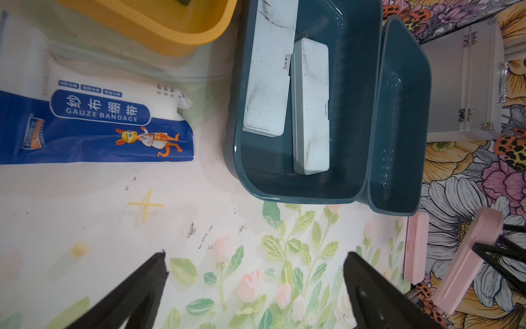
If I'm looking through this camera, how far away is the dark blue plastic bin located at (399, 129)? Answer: Roughly 486 mm from the viewpoint.
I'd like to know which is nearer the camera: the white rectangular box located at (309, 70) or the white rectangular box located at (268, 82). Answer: The white rectangular box located at (268, 82) is nearer the lens.
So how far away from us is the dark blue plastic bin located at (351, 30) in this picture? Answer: It's roughly 354 mm from the lens.
